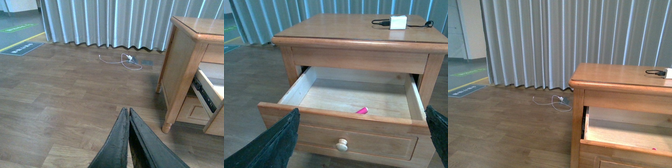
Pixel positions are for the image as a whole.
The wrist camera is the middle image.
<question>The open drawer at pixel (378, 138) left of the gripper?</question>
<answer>no</answer>
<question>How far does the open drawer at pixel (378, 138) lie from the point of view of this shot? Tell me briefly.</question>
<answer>About 30.9 centimeters from the camera.</answer>
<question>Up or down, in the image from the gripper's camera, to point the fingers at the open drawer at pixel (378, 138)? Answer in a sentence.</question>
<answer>Move down in the image.</answer>
